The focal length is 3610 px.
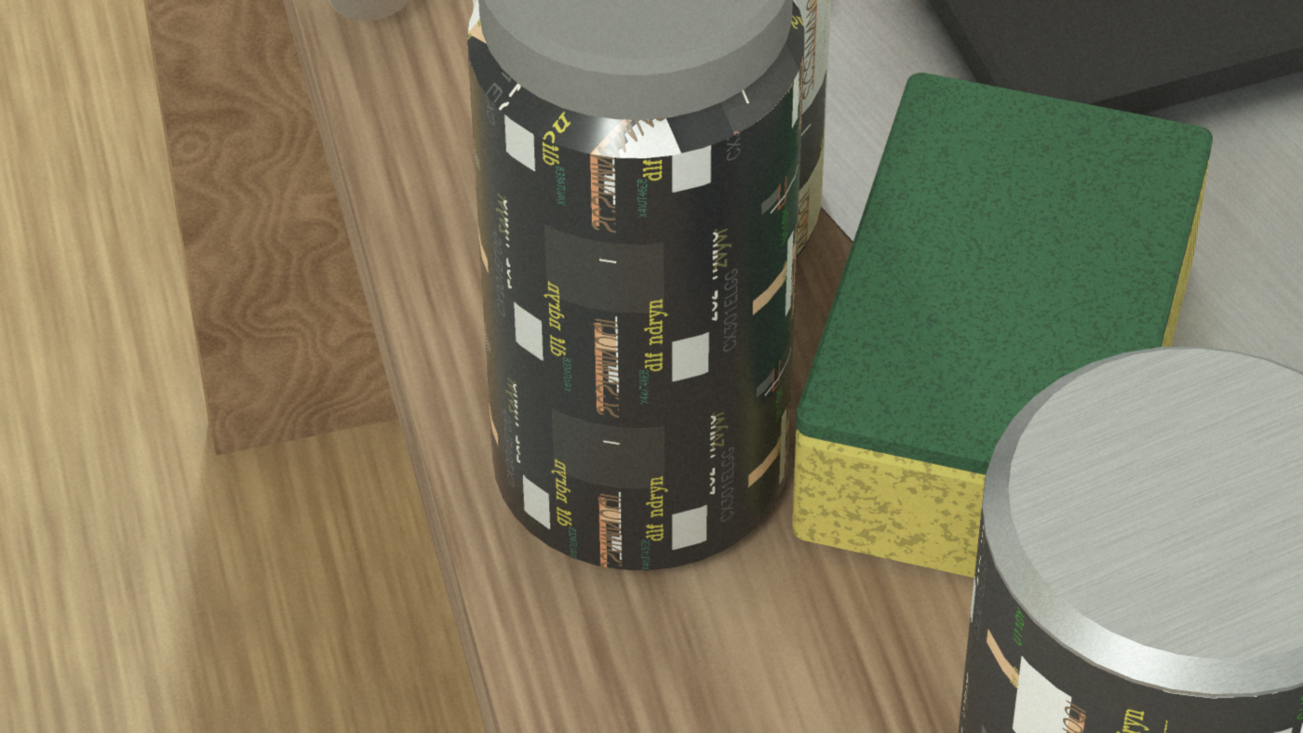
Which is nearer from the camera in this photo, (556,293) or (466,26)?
(556,293)

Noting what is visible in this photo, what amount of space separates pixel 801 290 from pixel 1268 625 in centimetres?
21.4

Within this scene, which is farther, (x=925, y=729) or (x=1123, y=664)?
(x=925, y=729)

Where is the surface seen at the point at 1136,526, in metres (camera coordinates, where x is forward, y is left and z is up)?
(0.597, -0.080, -0.027)

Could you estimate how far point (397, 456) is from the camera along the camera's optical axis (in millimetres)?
1598

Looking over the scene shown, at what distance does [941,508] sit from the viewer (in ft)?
2.334

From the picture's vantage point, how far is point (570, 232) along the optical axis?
65.0 cm

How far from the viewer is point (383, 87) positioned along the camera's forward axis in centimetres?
82.0

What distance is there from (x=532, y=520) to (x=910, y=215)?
3.92 inches

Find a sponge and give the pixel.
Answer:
[983, 301]

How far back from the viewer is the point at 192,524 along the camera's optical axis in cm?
157.4

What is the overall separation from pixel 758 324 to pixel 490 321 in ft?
0.174

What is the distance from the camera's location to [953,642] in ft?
2.355

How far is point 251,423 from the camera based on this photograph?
1.589m

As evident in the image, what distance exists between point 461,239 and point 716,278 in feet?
0.456

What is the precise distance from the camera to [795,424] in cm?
75.5

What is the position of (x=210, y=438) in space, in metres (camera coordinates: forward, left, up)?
(1.605, 0.196, -0.032)

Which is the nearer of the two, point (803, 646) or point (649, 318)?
point (649, 318)
